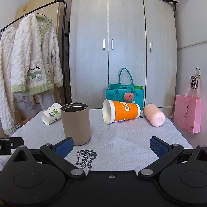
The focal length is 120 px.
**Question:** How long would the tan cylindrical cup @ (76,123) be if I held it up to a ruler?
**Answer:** I'd guess 11.8 centimetres.

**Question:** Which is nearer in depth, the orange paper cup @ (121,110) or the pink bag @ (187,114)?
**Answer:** Pretty sure it's the orange paper cup.

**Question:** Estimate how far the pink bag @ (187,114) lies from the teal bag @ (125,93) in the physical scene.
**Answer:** About 52.5 centimetres, straight-line.

